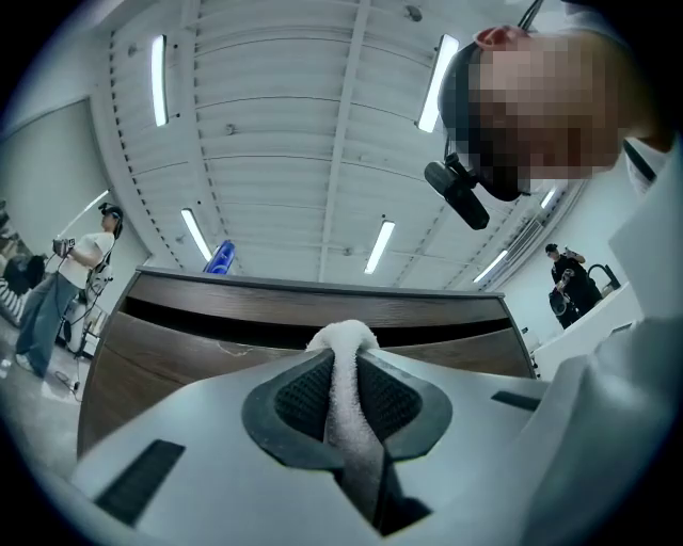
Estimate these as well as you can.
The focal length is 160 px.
Q: Camera-to-blue bottle range? In m, please. If it isn't there, say "n/a".
A: About 0.35 m.
